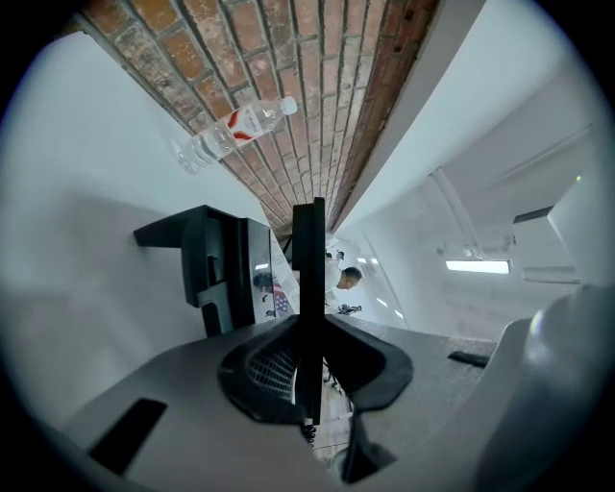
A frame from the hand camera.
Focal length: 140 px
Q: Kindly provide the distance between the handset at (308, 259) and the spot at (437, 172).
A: 243.4cm
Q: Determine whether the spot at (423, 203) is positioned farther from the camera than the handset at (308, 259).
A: yes
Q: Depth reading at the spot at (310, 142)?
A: 50.8cm
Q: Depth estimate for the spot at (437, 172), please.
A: 146.8cm
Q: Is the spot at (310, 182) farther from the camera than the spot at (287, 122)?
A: yes
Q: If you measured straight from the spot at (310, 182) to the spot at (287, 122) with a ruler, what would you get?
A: 45.7cm
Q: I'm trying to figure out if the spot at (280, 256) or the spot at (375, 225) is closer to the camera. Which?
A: the spot at (280, 256)
